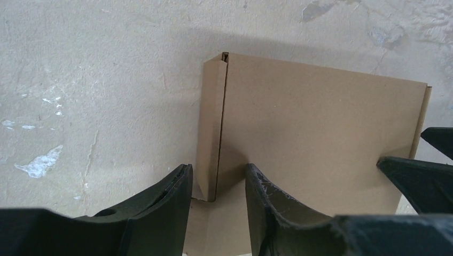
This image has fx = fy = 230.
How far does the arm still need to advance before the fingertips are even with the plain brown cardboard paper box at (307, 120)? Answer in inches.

about 1.2 inches

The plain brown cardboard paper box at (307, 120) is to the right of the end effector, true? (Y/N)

Y

